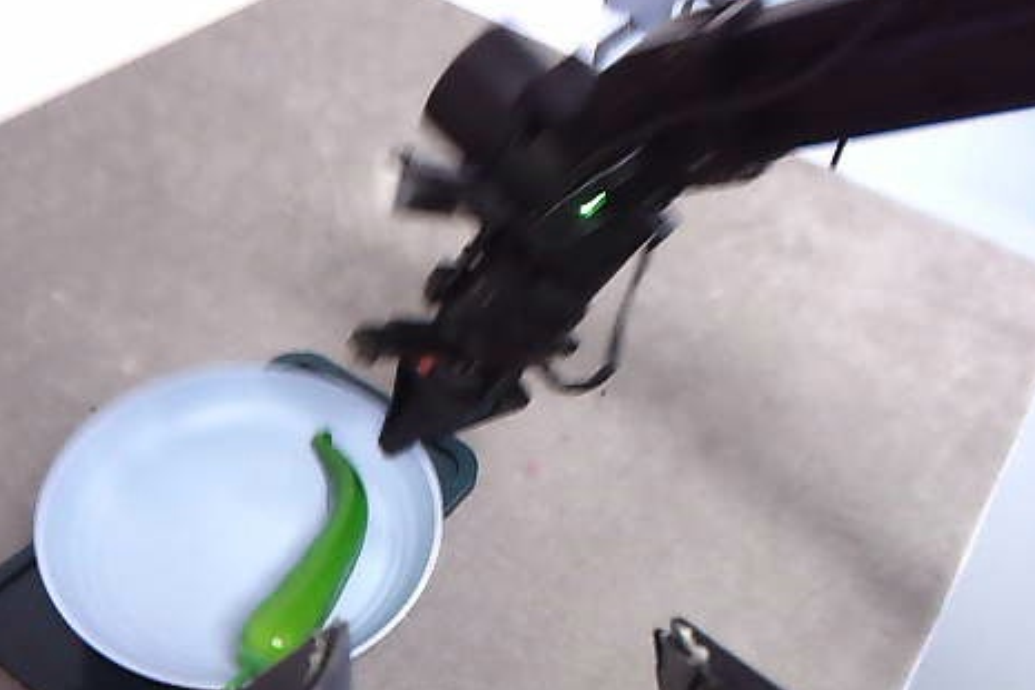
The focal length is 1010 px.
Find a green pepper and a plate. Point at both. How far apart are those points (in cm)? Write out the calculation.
Green pepper: pixel (297, 606), depth: about 52.4 cm
Plate: pixel (183, 499), depth: about 57.8 cm
Difference across the image: about 9.3 cm
Depth difference = 57.8 - 52.4 = 5.4 cm
Total distance = sqrt(difference across the image^2 + depth difference^2) = sqrt(9.3^2 + 5.4^2) = 10.8 cm
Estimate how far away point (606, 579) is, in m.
0.60
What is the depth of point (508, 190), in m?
0.44
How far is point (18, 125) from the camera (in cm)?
81.4
